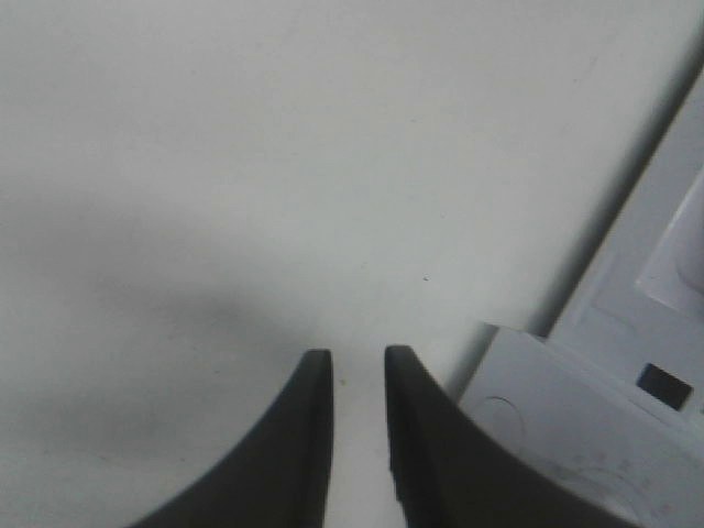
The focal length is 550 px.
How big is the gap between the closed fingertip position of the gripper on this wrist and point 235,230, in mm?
111

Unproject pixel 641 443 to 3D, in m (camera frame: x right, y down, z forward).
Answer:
(0.106, 0.073, 0.203)

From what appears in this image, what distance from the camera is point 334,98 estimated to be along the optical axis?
0.220 m

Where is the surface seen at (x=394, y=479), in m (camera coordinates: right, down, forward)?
(0.008, 0.044, 0.103)

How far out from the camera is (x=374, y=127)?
228 millimetres

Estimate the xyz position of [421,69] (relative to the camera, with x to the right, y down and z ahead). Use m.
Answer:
(0.030, -0.074, 0.235)

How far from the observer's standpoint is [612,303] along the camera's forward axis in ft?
0.769

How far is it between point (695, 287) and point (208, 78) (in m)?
0.197

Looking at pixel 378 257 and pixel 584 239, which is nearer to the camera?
pixel 378 257

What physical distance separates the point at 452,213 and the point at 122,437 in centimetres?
17.1

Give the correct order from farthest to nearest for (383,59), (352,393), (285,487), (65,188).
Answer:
(352,393), (383,59), (65,188), (285,487)

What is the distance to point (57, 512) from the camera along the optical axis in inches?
8.80

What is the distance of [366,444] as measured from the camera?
0.959 ft

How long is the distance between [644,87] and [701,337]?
0.483 ft

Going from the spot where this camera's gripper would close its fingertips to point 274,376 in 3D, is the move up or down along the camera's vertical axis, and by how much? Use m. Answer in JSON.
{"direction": "down", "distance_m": 0.028}

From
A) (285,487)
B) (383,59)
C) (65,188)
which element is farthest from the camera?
(383,59)

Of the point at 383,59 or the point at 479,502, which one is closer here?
the point at 479,502

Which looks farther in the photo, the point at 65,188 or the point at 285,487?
the point at 65,188

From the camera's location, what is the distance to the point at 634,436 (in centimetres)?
20.6

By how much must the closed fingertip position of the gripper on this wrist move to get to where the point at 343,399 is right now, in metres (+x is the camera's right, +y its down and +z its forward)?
(-0.004, 0.046, 0.155)

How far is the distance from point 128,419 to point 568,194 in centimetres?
23.3

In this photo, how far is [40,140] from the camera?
0.180 meters

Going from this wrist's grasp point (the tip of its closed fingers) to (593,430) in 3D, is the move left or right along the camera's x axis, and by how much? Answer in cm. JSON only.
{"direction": "right", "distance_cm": 9.5}

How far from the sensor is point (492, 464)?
77 millimetres

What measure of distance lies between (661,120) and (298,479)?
1.010ft

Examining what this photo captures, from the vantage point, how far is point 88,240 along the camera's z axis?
7.66 inches
